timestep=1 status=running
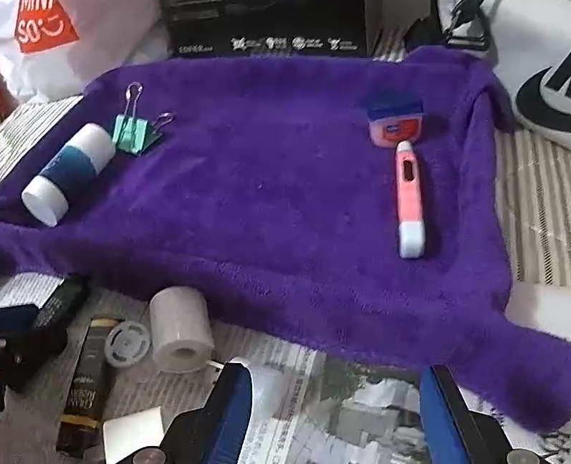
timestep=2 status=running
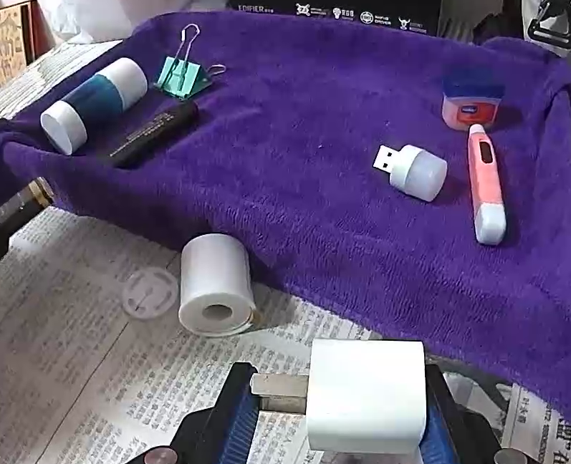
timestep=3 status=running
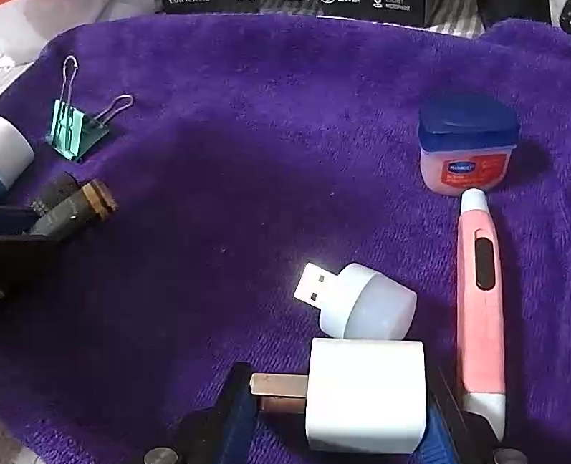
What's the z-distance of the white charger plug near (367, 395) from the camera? 9.6 centimeters or so.
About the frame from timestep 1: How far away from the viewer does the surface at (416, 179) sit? I'd say 23.8 centimeters.
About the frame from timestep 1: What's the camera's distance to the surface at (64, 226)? Somewhere near 28.9 centimeters.
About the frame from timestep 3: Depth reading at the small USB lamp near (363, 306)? Somewhere near 11.7 centimeters.
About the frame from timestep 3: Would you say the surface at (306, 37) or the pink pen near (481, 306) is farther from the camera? Farther: the surface at (306, 37)
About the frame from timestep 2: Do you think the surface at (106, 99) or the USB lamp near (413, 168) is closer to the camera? The nearer one is the USB lamp near (413, 168).
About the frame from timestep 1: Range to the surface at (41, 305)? Estimated at 24.9 centimeters.
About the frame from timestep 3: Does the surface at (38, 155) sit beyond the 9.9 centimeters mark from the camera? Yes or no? Yes
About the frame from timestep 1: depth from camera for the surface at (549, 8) I'd estimate 21.2 centimeters.
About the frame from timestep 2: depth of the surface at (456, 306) Depth: 14.1 centimeters.
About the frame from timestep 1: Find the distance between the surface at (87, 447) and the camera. Approximately 17.6 centimeters.
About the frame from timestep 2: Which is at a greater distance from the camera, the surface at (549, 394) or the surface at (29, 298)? the surface at (29, 298)
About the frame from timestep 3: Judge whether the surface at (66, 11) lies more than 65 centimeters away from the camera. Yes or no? No
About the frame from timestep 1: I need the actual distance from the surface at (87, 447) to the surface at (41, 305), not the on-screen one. 11.0 centimeters or so.
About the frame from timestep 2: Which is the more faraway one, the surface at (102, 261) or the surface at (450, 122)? The surface at (450, 122) is more distant.
